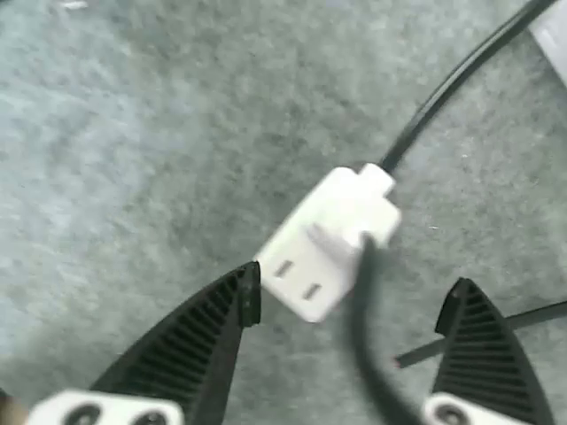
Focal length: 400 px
Please report the distance between the lens and the spot at [68, 271]. In m, please. Digits only. Answer: 0.161
The spot at [43, 399] — depth? In m, please. Digits only. Answer: 0.168
Distance, the white outlet socket at [323, 244] to the spot at [43, 399]? In m, please. Digits only. Answer: 0.138
Quick one: depth of the white outlet socket at [323, 244]? In m, please. Digits only. Answer: 0.136
Which is the closer of the two, the spot at [127, 385] or the spot at [438, 286]? Answer: spot at [127, 385]
